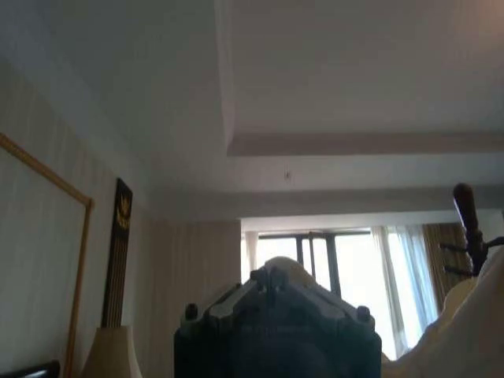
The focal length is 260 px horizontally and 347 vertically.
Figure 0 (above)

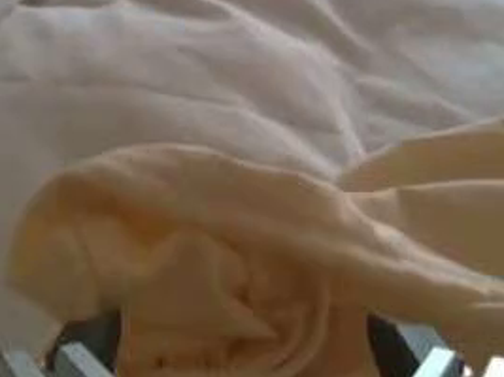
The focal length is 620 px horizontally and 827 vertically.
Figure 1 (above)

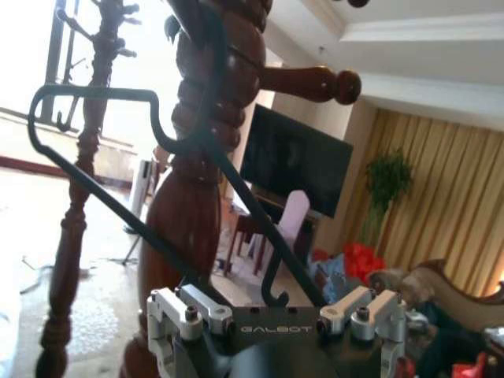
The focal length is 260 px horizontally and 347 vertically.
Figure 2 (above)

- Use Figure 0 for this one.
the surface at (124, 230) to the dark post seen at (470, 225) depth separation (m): 1.09
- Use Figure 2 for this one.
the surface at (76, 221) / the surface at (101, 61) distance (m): 0.44
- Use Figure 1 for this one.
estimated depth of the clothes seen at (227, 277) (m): 0.22
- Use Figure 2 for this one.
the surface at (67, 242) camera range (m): 0.94
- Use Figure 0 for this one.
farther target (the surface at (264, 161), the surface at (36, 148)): surface at (264, 161)
